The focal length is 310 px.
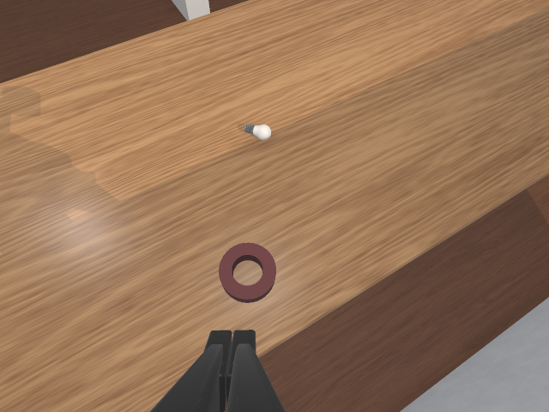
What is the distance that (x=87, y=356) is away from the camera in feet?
0.939

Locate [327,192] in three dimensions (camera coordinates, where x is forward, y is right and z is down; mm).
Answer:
(384, 64, -16)

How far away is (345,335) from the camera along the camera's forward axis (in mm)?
886

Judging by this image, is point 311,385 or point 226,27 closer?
point 226,27

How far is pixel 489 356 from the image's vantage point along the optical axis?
0.812m

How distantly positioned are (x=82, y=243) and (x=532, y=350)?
90.2 cm

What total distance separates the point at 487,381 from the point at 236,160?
2.389ft

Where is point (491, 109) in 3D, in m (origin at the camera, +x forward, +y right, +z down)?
(0.462, 0.307, -0.138)

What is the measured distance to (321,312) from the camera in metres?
0.319

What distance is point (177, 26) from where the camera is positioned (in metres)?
0.523

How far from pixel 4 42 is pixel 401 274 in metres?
1.990

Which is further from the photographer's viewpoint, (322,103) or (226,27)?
(226,27)

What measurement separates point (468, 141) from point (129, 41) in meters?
0.539

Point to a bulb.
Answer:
[259, 130]

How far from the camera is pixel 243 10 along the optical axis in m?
0.550

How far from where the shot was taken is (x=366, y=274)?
13.38 inches

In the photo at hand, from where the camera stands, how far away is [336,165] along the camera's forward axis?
40.4 cm
